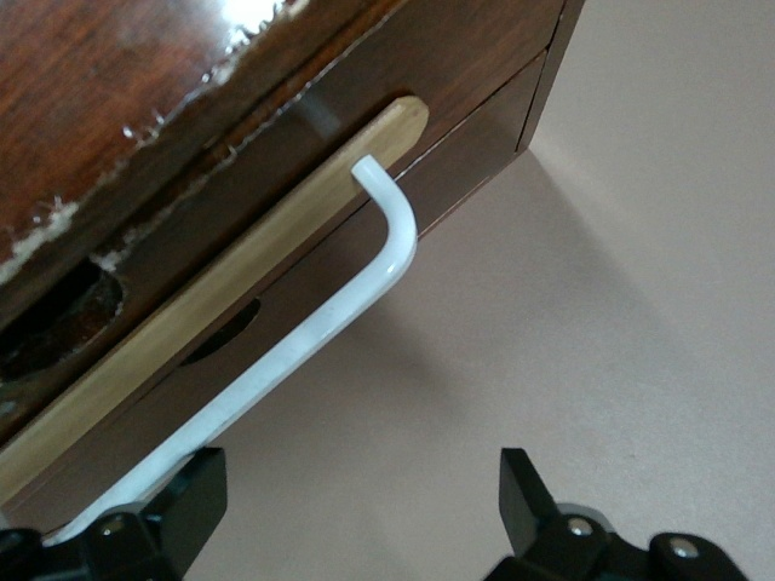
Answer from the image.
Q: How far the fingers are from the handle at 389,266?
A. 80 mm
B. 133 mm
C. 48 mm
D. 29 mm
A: A.
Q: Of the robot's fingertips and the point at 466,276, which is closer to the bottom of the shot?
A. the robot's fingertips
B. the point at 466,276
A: A.
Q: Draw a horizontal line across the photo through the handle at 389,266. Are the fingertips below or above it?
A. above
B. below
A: B.
